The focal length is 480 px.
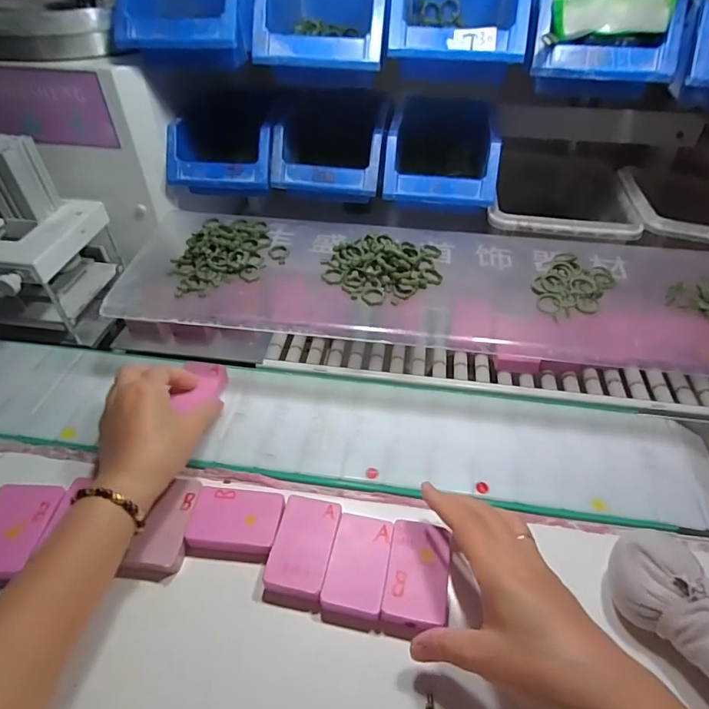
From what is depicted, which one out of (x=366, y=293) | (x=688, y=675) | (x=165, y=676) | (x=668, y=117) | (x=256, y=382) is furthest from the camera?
(x=668, y=117)

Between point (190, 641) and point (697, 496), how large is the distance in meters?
0.43

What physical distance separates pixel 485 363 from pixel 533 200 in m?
0.31

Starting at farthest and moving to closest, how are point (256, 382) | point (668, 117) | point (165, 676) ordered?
point (668, 117) > point (256, 382) > point (165, 676)

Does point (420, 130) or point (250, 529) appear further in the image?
point (420, 130)

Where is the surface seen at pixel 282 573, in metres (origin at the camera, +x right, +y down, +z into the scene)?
(-0.052, 0.159, 0.351)

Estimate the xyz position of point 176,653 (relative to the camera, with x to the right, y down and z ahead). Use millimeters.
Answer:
(-131, 220, 358)

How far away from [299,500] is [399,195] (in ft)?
1.09

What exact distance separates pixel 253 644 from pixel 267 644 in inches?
0.44

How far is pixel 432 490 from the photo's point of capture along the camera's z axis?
1.163ft

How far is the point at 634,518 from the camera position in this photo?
1.270 feet

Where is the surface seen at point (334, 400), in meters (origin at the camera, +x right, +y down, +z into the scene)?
(-0.020, 0.046, 0.476)

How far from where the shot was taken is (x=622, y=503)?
1.298 ft

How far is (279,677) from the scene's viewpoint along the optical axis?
37.0 cm

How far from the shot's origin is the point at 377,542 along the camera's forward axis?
0.37 m

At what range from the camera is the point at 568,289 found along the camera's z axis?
43.8cm

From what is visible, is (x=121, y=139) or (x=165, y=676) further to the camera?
(x=121, y=139)

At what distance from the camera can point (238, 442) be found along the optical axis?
1.456 feet

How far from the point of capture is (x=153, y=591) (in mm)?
361

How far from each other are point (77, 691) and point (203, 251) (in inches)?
13.91

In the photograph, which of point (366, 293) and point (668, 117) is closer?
point (366, 293)

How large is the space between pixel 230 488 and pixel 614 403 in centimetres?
38.0

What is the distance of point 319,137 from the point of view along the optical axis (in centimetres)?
60.3
